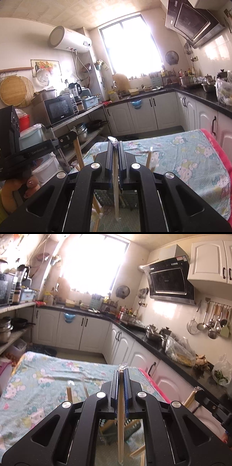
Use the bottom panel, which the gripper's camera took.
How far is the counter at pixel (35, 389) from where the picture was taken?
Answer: The distance from the camera to the counter at pixel (35, 389) comes out to 0.33 m.
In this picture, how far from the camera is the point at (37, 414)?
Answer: From the viewpoint of this photo, the point at (37, 414) is 0.25 m away.
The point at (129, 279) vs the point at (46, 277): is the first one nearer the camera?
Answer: no
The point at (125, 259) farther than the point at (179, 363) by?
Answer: Along the viewing axis, the point at (125, 259) lies beyond the point at (179, 363) by 1.19 m.
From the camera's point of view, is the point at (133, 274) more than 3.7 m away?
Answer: no
